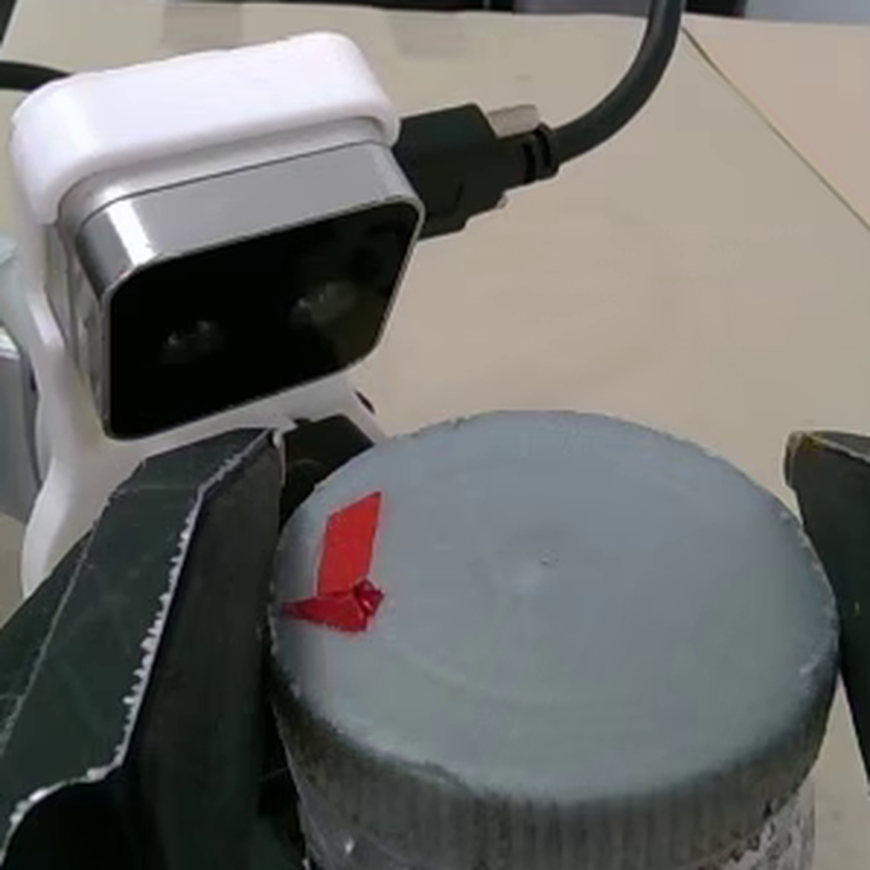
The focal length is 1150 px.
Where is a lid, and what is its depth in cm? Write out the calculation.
Pixel: (551, 615)
Opposite edges: (274, 648), (833, 648)
Apparent span = 833 - 274 = 559 px
Actual span ≈ 4.2 cm
Distance from the camera = focal length * actual span / apparent span = 1150 * 4.2 / 559 = 8.6 cm
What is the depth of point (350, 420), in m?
0.20
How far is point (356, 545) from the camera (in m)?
0.09
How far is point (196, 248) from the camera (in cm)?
12.2
